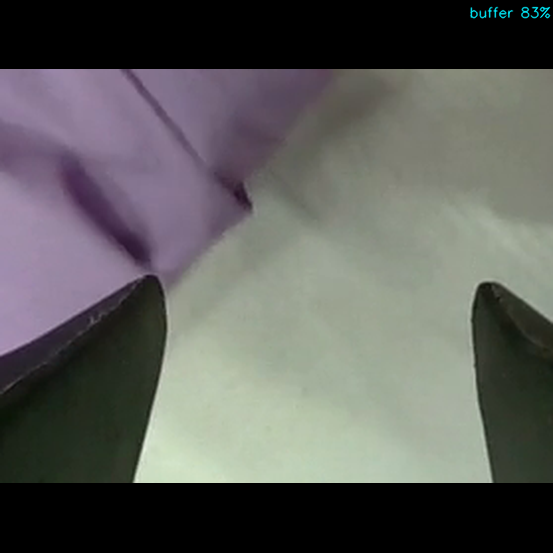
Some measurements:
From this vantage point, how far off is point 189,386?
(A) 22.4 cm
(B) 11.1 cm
A
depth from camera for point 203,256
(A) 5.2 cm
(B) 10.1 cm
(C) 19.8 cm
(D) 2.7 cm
C
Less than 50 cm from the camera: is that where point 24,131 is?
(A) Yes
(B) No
A
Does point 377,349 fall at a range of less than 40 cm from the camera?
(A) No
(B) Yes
B
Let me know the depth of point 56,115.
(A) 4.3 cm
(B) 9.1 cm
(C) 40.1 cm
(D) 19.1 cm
D
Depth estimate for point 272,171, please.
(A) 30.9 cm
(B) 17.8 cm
B
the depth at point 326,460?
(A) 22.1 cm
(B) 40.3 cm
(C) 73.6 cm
A
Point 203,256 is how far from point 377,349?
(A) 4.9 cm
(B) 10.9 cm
A
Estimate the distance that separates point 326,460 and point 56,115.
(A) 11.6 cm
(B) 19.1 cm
A
